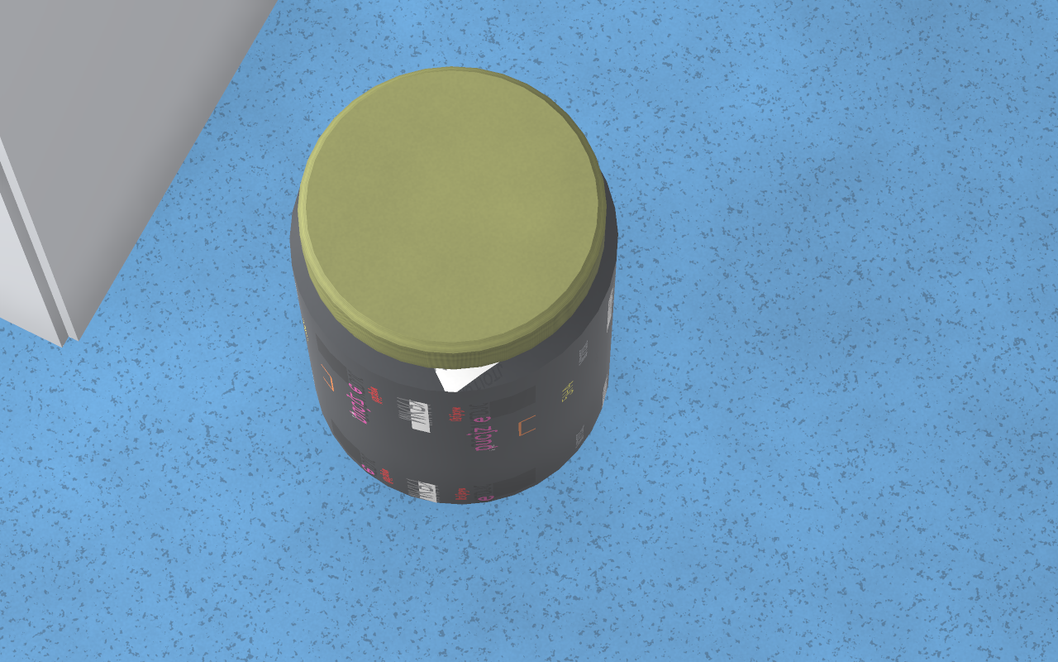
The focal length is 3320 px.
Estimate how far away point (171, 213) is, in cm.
88.7
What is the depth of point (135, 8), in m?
0.80
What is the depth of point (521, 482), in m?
0.85
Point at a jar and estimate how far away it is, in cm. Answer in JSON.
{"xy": [456, 283], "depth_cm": 75.6}
